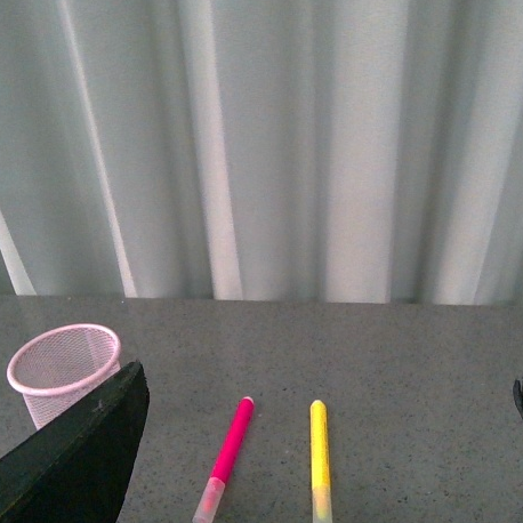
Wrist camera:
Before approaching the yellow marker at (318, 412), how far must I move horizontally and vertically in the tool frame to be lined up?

The gripper should go 0.8 in to the right and 10.7 in down.

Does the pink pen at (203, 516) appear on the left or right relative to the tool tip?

Hmm, left.

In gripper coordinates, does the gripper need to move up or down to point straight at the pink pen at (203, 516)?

In the tool frame, the vertical direction toward the pink pen at (203, 516) is down.

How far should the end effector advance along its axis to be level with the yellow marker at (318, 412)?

9.6 in or so.

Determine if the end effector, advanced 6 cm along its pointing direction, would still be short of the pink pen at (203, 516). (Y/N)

Y

